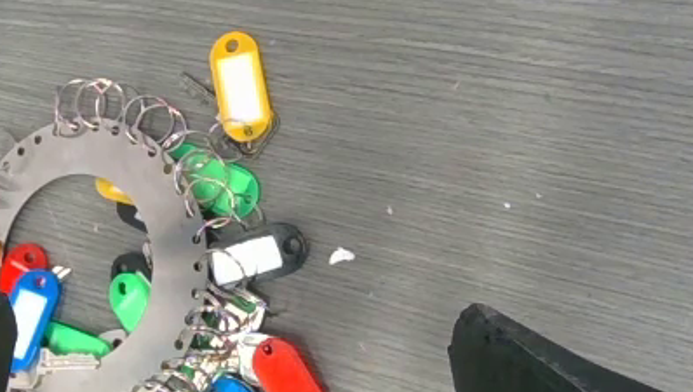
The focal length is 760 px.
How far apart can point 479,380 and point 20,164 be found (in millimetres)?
280

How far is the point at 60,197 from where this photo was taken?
34.3 cm

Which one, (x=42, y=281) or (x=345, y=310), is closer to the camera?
(x=345, y=310)

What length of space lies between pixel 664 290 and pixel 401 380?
10.1cm

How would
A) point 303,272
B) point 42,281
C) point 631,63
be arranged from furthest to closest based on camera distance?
point 42,281, point 303,272, point 631,63

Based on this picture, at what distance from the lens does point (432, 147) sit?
1.005 ft

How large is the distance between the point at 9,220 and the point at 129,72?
9.2cm

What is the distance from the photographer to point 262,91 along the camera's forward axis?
1.047 ft

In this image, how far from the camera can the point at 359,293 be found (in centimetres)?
30.8

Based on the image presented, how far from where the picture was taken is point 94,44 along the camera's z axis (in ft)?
1.129

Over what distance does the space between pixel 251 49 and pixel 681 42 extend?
163 millimetres

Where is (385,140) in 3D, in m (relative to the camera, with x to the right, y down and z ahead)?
(0.015, -0.022, 0.311)

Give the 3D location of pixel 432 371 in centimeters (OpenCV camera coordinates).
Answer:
(3.3, 6.9, 30.0)

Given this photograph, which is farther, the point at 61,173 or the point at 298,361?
the point at 61,173

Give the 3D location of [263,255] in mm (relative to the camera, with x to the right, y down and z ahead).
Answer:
(-35, 25, 308)

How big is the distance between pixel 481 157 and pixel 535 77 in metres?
0.036

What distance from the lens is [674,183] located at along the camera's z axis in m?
0.286

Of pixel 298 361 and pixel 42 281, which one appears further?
pixel 42 281

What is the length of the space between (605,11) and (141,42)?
19.3 centimetres

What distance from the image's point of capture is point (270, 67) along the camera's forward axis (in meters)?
0.324

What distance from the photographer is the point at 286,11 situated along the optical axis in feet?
1.064

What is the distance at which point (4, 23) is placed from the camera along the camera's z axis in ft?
1.170

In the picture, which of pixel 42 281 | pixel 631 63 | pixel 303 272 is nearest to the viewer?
pixel 631 63
